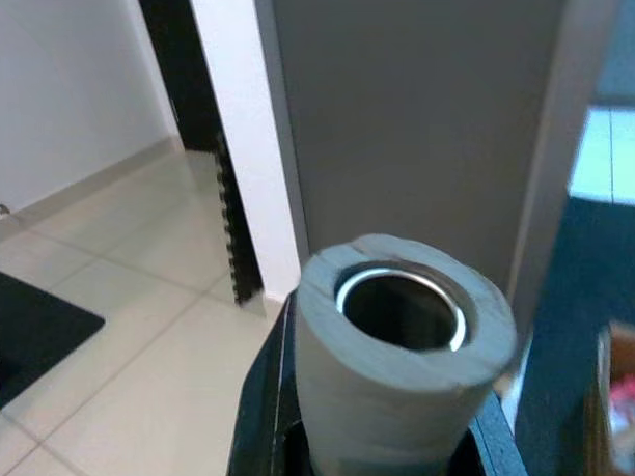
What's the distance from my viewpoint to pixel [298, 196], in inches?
Close to 35.2 inches.

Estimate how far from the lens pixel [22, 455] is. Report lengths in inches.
35.9 inches, roughly.

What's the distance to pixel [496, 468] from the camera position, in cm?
It's roughly 6.7 centimetres from the lens.

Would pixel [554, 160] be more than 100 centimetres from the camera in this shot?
nope

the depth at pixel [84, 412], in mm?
977 millimetres, roughly.

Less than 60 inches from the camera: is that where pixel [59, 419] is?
yep

